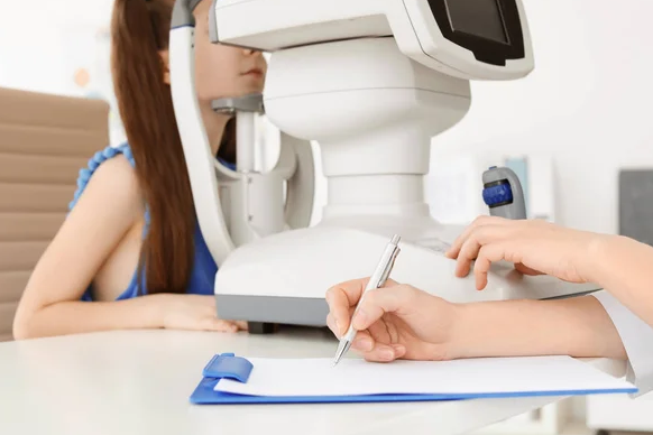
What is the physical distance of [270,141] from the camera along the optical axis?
10.6ft

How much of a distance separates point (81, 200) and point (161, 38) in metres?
0.28

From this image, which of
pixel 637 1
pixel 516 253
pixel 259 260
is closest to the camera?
pixel 516 253

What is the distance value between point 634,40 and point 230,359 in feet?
8.50

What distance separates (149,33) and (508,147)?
2.00 metres

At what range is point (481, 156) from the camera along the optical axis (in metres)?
2.81

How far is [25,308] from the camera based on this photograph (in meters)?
1.09

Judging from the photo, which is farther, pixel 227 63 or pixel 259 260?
pixel 227 63

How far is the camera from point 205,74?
112 centimetres

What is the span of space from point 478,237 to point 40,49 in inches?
127

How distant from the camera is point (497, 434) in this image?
265 centimetres

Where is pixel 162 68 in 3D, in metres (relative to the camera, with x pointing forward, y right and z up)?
(1.16, -0.25, 0.22)

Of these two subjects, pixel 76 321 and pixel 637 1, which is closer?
pixel 76 321

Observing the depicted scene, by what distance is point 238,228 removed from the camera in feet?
3.46

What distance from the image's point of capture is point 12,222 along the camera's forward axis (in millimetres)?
1451

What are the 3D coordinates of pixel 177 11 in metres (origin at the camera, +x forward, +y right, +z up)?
(0.97, -0.19, 0.26)

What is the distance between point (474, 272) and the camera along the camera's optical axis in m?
0.74

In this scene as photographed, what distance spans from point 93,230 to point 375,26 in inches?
20.6

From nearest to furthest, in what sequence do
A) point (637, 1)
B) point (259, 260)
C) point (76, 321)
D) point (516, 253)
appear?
point (516, 253)
point (259, 260)
point (76, 321)
point (637, 1)

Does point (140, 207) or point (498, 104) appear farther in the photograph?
point (498, 104)

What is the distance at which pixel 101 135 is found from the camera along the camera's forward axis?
1.62 meters

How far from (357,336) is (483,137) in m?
2.44

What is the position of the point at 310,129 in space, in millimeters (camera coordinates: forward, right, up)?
(872, -18, 100)
